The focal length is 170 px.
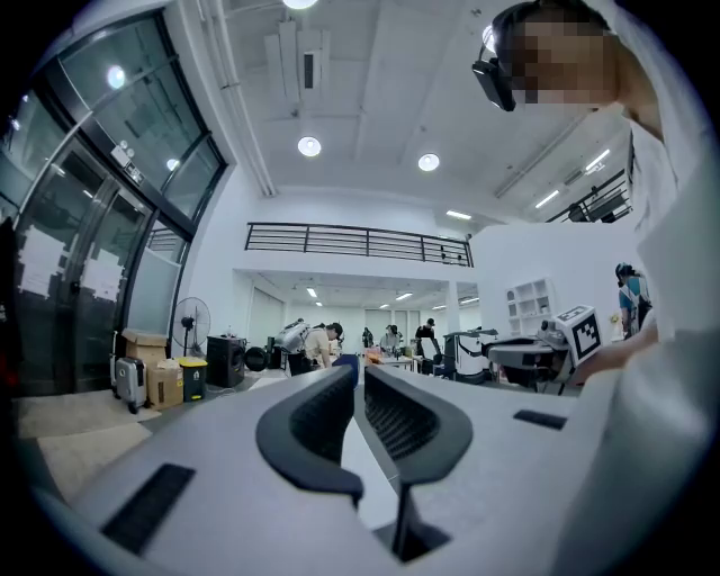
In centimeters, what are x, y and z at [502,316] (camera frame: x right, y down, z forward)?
(320.9, 69.3, 307.9)

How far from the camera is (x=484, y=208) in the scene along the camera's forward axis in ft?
17.248

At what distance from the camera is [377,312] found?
8033 millimetres

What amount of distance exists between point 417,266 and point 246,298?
4763mm

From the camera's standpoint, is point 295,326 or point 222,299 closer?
point 295,326

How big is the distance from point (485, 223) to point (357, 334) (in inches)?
294.33

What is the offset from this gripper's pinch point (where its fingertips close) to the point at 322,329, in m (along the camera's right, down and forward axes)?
(-0.454, 0.490, 1.947)

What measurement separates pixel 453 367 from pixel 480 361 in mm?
707

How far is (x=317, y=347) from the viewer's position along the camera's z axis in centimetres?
193.9

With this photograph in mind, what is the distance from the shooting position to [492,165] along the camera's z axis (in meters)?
4.113

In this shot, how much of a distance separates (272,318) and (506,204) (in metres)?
11.198

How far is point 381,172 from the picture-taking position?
16.113ft

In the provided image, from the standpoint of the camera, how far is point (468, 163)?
4.314m

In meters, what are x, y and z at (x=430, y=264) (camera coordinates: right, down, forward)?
(1.868, -0.537, 4.172)

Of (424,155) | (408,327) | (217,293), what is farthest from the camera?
(408,327)

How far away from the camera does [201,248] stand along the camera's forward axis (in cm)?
245.6

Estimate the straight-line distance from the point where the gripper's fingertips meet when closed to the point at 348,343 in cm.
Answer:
798.9

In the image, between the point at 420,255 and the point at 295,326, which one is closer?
the point at 295,326

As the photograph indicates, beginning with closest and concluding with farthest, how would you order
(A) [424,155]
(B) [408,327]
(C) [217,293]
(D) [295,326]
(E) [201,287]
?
(D) [295,326] < (E) [201,287] < (C) [217,293] < (A) [424,155] < (B) [408,327]

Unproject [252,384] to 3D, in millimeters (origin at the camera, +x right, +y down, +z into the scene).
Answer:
(-2038, 1912, 2703)

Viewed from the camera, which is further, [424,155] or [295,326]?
[424,155]

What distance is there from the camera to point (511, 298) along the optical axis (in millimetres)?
2886

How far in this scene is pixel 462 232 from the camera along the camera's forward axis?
597.3cm

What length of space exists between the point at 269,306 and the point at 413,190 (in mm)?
6794

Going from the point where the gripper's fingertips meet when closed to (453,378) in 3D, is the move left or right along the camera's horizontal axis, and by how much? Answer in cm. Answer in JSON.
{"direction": "right", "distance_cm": 171.3}

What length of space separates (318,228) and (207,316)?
327.1cm

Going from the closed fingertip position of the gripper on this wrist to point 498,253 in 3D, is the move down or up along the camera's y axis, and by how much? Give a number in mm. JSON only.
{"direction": "up", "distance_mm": 824}
